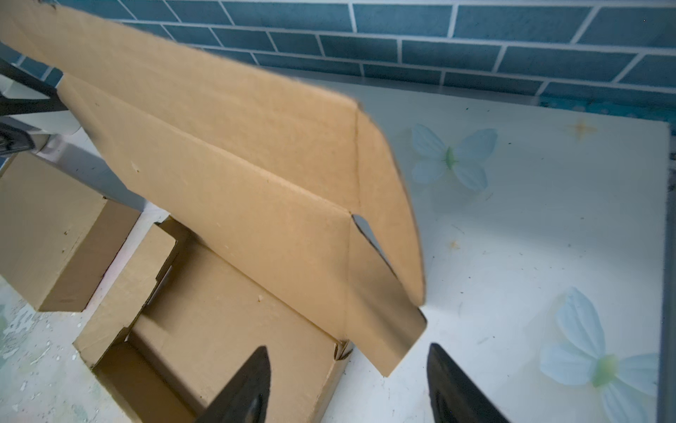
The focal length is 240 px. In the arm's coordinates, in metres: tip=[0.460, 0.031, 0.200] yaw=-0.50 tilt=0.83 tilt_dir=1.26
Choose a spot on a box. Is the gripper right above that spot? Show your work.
Box: pixel (163, 356)
Spot straight below the gripper: (376, 329)
Gap right in the image ≈ -0.280 m
Gap up in the image ≈ -0.031 m
Image right, in the arm's axes = (cos(yaw), sin(yaw)) = (cos(-0.50), sin(-0.50)) = (0.878, -0.479)
Image up, in the arm's axes = (-sin(yaw), cos(yaw)) = (0.479, 0.878)
Move = gap right × image right + gap up × image up = -0.280 × (0.878, -0.479) + (-0.031) × (0.479, 0.878) = (-0.261, 0.107) m
Target = tip + move = (0.460, 0.031) + (-0.261, 0.107) = (0.199, 0.138) m
Distance to move = √((-0.261)² + 0.107²) = 0.282 m
Lined up (within 0.02 m)? 0.282 ≥ 0.02, so no
